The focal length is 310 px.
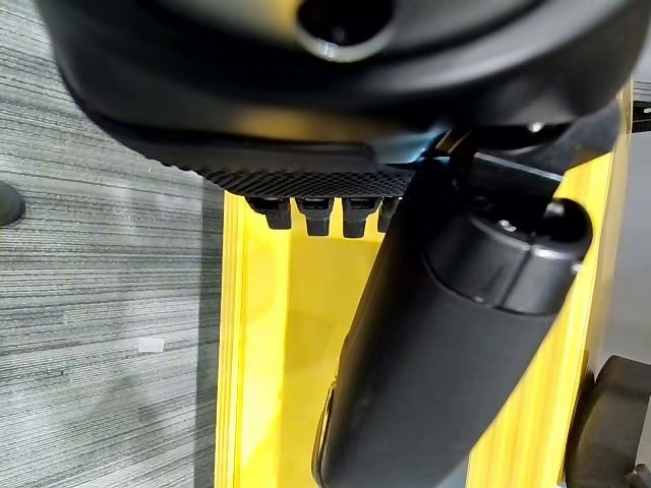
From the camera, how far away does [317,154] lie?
62 mm

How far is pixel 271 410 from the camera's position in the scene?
0.52m

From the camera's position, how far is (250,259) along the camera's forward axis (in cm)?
45.8

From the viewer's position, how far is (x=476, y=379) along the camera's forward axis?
63mm

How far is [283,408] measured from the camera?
1.740ft

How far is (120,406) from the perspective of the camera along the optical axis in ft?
1.76

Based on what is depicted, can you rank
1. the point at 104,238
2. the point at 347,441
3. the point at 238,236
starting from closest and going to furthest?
the point at 347,441 → the point at 238,236 → the point at 104,238

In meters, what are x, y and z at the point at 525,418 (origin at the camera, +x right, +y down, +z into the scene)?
(0.122, 0.107, 0.207)

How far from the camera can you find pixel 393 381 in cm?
6.5

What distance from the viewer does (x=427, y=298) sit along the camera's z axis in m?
0.06

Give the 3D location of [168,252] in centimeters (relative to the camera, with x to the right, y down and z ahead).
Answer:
(-31.5, -0.8, 56.1)

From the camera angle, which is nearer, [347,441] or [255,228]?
[347,441]

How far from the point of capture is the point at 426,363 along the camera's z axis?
6.2 centimetres

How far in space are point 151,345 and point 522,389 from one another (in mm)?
587

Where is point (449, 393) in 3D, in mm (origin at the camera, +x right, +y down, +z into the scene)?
(22, 28, 65)

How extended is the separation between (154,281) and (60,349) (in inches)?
6.29

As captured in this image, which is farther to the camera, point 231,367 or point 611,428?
point 231,367

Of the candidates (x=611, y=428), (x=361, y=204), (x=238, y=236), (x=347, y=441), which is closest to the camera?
(x=347, y=441)

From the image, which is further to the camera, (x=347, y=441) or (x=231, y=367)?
(x=231, y=367)

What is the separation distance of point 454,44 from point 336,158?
0.095ft

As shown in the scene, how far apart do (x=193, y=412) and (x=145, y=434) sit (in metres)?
0.09

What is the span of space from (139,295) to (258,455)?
0.34 metres

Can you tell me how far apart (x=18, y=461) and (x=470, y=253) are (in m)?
0.71
